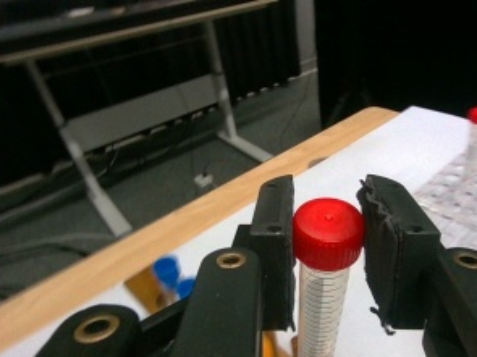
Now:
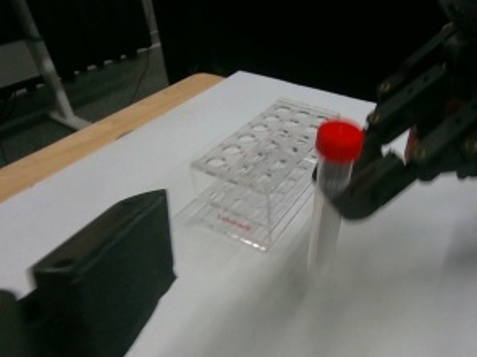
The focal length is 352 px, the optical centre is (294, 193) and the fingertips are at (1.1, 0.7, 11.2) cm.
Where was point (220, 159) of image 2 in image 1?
[431, 195]
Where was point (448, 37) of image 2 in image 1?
out of view
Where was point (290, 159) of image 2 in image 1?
out of view
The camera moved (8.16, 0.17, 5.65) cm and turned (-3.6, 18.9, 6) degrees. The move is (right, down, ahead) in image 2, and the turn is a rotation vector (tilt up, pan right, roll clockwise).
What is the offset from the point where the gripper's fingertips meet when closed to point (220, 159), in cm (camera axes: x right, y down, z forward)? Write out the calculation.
Match in image 1: (431, 195)
Lens distortion: small
Corrected for the turn = (431, 195) rotated by (3.6, -18.9, -6) degrees = (307, 166)
Shift in x = 307 - 220 = 87 px
Pixels from centre = 307 - 294 = 13 px
Depth = (focal length * move right - pixels from centre * move ahead) / shift = (352 * 8.16 - 13 * 5.65) / 87 = (2872.32 - 73.45) / 87 = 2798.87 / 87 = 32.2 cm
Right of the camera = (x - centre x) * depth / focal length = (220 - 294) * 32.2 / 352 = -6.8 cm
Down from the camera = (y - centre y) * depth / focal length = (159 - 193) * 32.2 / 352 = -3.1 cm
Offset = (right, down, depth) - fingertips = (-6.8, -3.1, 32.2) - (1.1, 0.7, 11.2) = (-7.9, -3.8, 21.0) cm
Is that point where the fingertips would close? no
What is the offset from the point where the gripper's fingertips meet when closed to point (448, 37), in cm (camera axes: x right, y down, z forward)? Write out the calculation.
Match in image 1: out of view, so can't triangulate
Estimated depth ≈ 19.7 cm
Right of the camera = (x - centre x) * depth / focal length = (448 - 294) * 19.7 / 352 = 8.6 cm
Down from the camera = (y - centre y) * depth / focal length = (37 - 193) * 19.7 / 352 = -8.7 cm
Offset = (right, down, depth) - fingertips = (8.6, -8.7, 19.7) - (1.1, 0.7, 11.2) = (7.5, -9.4, 8.5) cm
Is that point where the fingertips would close? no
